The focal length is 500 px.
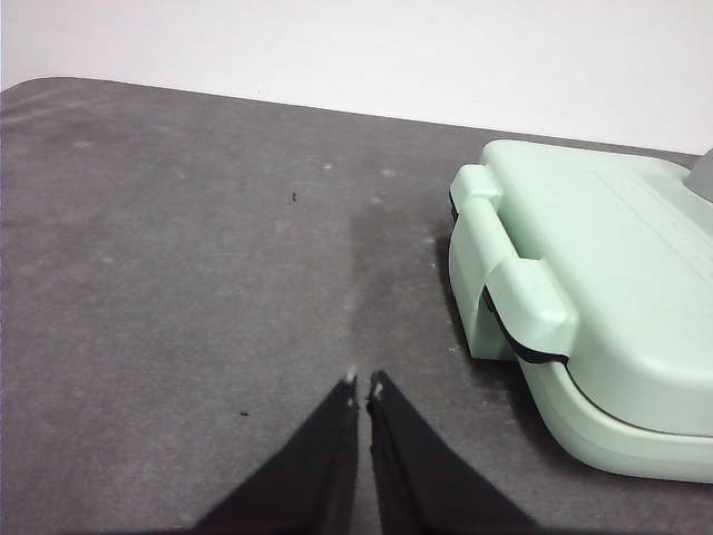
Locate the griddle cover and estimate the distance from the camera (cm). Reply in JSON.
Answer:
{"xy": [608, 278], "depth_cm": 23.9}

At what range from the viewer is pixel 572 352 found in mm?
223

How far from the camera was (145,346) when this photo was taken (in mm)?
283

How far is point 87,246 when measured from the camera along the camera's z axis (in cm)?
35.3

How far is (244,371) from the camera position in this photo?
277 millimetres

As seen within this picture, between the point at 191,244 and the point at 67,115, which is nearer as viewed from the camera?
the point at 191,244

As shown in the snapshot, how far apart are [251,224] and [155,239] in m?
0.073

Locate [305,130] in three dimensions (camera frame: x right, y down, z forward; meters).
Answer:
(-0.071, -0.165, 0.608)

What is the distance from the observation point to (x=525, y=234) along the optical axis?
286 mm

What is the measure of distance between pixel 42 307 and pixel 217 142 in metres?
0.291

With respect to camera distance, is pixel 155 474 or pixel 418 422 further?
pixel 155 474

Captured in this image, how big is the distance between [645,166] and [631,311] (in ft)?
0.682

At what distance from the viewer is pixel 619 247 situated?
264 mm

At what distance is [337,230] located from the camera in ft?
1.377

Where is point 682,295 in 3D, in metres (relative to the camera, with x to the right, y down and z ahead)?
(0.145, 0.013, 0.232)

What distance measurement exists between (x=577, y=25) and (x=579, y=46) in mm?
27

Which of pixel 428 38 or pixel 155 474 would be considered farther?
pixel 428 38

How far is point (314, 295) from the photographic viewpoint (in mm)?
341
